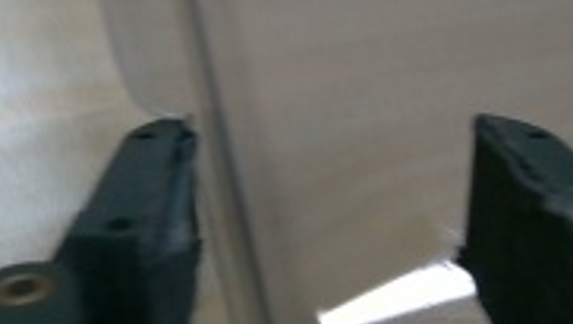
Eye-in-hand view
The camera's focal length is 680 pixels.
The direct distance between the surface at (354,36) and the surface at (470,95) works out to 4 cm.
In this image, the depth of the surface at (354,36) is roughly 16 cm.
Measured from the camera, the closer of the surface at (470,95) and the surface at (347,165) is the surface at (347,165).
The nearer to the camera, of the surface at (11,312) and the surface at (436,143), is the surface at (11,312).
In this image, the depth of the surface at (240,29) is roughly 14 cm.
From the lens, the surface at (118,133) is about 12 cm away.
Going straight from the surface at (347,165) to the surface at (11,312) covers 9 cm.
